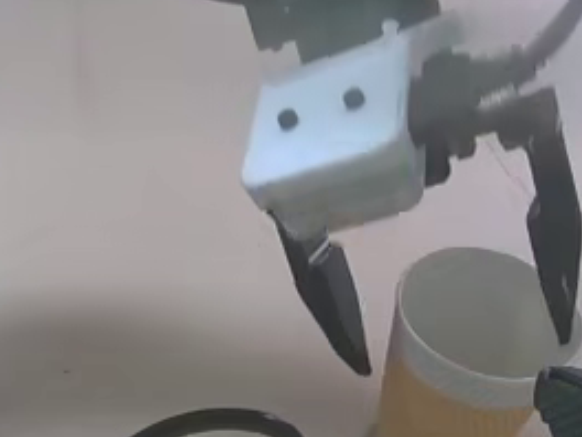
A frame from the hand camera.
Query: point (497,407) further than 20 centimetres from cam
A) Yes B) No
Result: A)
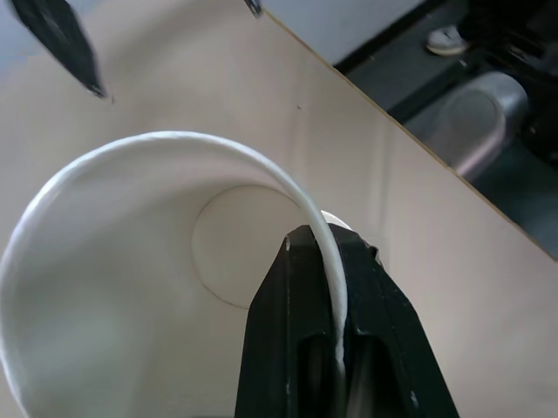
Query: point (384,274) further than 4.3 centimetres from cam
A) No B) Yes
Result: B)
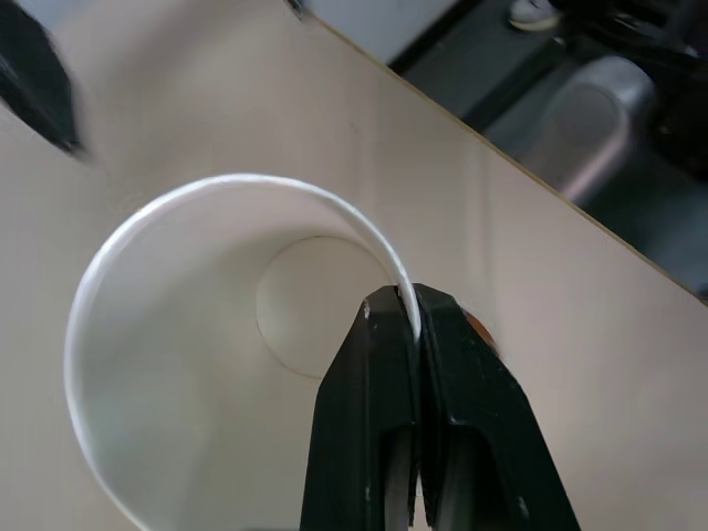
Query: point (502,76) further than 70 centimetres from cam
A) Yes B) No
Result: A)
